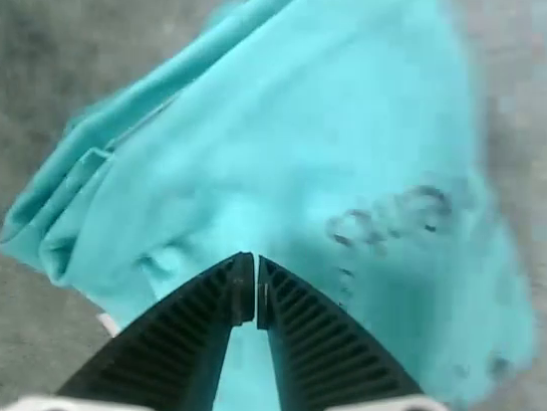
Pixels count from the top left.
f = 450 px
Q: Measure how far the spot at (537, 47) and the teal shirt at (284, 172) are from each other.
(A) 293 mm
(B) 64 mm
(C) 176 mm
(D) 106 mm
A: (D)
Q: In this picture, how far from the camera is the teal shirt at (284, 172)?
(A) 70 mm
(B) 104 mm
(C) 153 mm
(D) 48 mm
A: (C)
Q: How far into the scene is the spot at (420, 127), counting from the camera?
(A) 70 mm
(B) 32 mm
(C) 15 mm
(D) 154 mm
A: (D)
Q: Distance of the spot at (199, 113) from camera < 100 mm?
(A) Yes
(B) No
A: (B)
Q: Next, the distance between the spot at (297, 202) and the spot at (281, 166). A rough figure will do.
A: 14 mm
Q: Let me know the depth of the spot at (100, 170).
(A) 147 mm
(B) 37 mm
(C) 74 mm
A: (A)
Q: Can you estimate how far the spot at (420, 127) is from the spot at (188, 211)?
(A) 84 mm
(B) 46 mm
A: (A)
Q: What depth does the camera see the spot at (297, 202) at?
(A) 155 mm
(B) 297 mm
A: (A)
